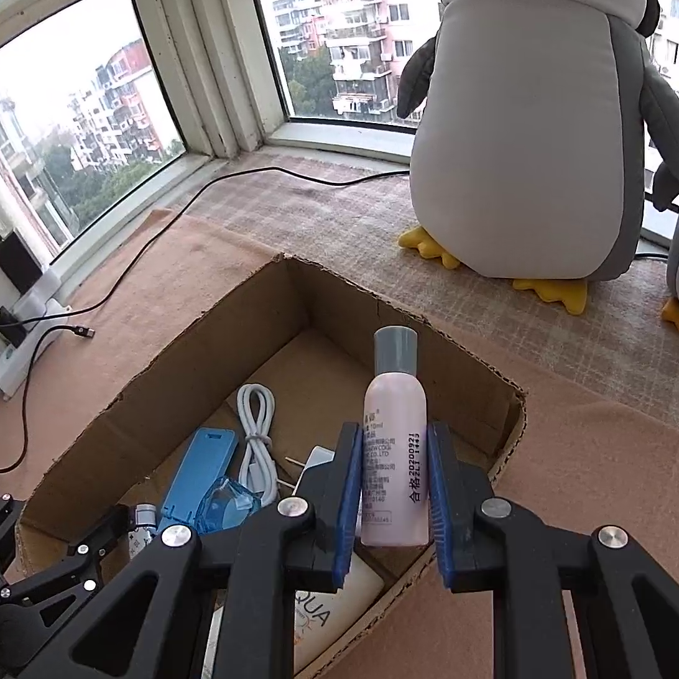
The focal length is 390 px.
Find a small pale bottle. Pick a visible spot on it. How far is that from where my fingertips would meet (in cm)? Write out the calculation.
Where the fingertips would meet: at (397, 441), depth ≈ 12.9 cm
Small pale bottle: at (393, 490), depth ≈ 9.7 cm
Ahead = object depth - fingertip depth = 9.7 - 12.9 = -3.2 cm
Right of the fingertips ≈ -0.1 cm
Down from the fingertips ≈ 0.5 cm
Total distance = √(ahead² + right² + down²) = √((-3.2)² + (-0.1)² + 0.5²) = 3.2 cm
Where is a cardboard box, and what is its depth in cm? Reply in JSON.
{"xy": [296, 331], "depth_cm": 25.5}
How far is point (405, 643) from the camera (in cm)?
14.2
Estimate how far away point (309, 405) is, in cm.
22.5
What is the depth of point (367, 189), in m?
0.374
